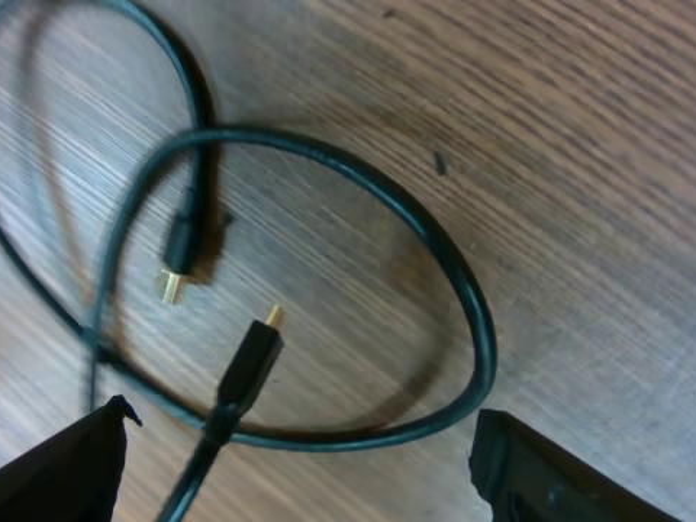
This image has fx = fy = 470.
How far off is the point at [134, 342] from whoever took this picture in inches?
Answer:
7 inches.
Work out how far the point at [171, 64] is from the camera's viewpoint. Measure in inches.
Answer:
6 inches.
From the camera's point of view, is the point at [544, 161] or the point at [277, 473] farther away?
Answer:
The point at [277, 473].
